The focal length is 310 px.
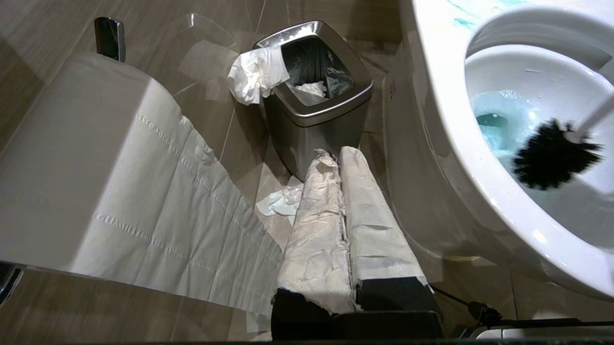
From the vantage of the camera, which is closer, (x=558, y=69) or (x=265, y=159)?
(x=558, y=69)

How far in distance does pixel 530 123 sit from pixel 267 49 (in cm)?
50.2

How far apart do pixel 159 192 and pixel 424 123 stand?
1.188 ft

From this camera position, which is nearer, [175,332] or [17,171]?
[17,171]

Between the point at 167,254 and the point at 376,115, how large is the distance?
2.639ft

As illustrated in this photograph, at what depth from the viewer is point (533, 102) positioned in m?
0.562

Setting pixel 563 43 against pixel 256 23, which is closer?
pixel 563 43

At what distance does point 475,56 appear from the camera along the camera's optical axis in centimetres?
50.1

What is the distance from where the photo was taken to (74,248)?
0.422 ft

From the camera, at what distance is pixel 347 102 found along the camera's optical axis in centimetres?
53.8

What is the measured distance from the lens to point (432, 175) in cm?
46.7

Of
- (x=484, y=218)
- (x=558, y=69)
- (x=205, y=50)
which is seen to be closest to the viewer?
(x=484, y=218)

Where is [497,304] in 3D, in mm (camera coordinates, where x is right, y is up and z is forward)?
(406, -277, 651)

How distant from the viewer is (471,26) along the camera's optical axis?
0.451 m

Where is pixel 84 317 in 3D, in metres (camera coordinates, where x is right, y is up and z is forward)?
(-0.187, -0.121, 0.258)

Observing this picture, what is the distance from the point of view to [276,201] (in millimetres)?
771

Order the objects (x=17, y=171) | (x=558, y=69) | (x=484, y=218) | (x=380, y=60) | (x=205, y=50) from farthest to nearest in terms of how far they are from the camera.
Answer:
(x=380, y=60) → (x=558, y=69) → (x=205, y=50) → (x=484, y=218) → (x=17, y=171)

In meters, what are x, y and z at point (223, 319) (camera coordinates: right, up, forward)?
(-0.153, -0.266, 0.564)

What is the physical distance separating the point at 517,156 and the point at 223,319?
24.06 inches

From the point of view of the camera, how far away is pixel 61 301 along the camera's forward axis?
0.233 meters

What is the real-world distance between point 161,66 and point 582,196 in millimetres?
608

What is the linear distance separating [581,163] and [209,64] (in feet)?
1.966

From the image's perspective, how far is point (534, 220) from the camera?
32.3 cm
